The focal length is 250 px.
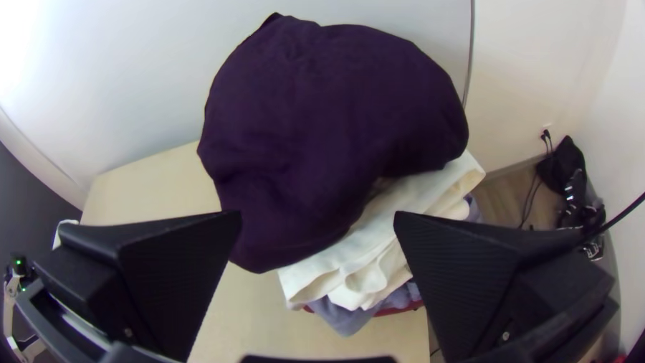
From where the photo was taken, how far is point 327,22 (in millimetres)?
428

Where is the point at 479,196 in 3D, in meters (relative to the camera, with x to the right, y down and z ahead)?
(0.827, 0.099, 1.110)

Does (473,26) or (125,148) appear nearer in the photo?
(473,26)

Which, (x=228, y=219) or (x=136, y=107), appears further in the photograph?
(x=136, y=107)

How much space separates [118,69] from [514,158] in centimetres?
157.8

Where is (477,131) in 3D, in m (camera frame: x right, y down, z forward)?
(0.563, -0.165, 0.751)

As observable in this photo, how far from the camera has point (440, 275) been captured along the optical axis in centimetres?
7.1

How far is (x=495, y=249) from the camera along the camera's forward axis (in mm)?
47

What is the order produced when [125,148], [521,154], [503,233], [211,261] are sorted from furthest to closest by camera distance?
[521,154] → [125,148] → [211,261] → [503,233]

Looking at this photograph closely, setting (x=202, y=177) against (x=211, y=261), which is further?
(x=202, y=177)

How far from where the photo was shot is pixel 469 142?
0.802 meters

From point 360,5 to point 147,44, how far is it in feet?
1.607

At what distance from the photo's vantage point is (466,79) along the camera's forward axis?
56.3 cm

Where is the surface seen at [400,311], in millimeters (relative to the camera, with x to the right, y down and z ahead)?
(107, 183, 295)

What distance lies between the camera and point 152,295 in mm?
48

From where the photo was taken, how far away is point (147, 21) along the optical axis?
0.346 m

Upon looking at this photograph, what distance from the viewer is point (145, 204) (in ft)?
1.821

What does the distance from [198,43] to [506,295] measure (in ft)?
1.946

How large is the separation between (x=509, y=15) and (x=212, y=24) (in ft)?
2.297

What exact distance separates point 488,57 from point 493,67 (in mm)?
47

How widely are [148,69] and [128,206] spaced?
0.409m

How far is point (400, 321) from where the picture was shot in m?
0.294

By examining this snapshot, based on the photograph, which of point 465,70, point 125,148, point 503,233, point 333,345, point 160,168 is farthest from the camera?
point 125,148
